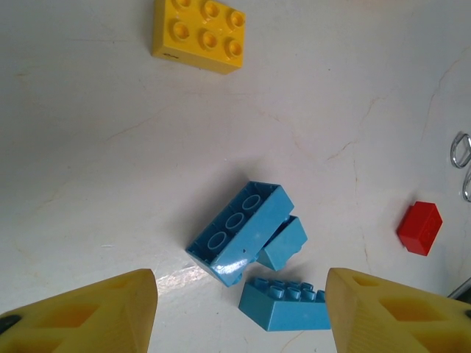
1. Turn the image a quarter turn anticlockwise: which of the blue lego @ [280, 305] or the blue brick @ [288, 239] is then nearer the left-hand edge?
the blue brick
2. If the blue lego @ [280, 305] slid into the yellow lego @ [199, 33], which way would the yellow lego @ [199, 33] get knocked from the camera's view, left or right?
left
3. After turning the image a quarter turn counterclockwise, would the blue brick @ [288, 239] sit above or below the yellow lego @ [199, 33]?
above
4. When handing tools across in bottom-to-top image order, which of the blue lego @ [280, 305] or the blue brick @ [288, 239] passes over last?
the blue brick
